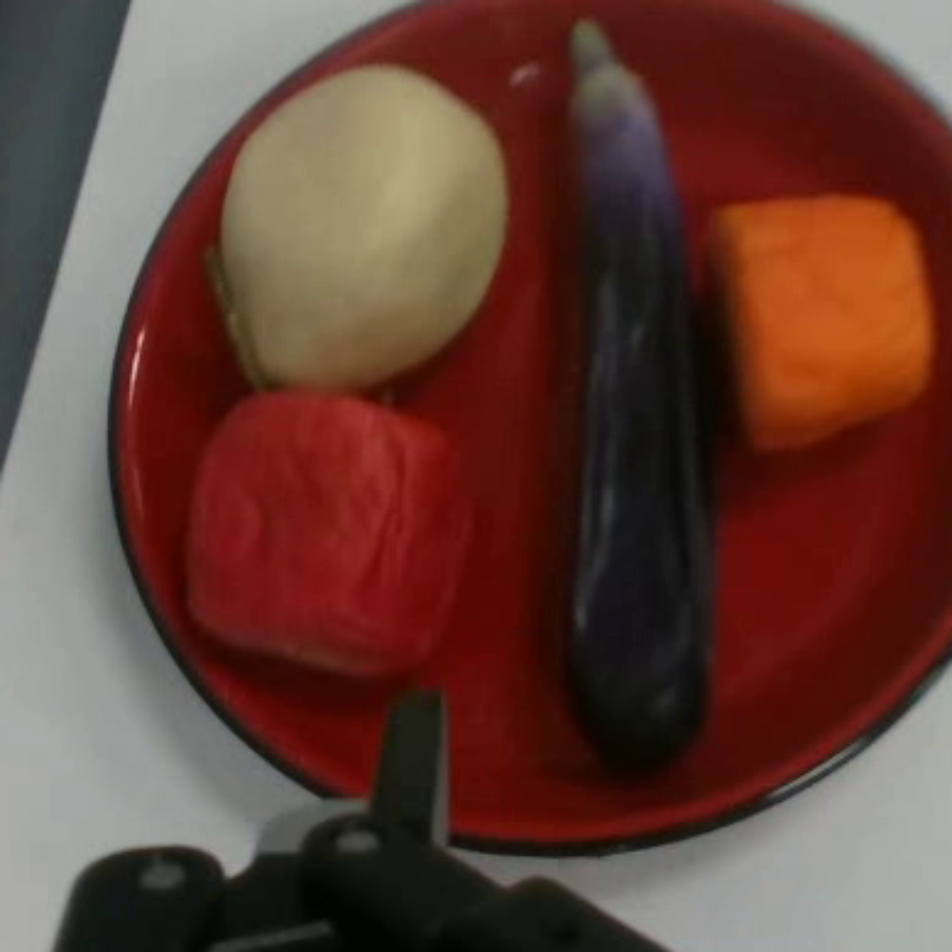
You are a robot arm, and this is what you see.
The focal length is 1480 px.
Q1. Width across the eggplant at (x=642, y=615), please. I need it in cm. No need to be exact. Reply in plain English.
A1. The width of the eggplant at (x=642, y=615) is 3 cm.

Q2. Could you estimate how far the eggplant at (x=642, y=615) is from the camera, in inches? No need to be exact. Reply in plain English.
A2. Along the camera's viewing axis, the eggplant at (x=642, y=615) is 14 in out.

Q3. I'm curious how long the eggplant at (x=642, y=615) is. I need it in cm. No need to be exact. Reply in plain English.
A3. The longest measurement of the eggplant at (x=642, y=615) is around 18 cm.

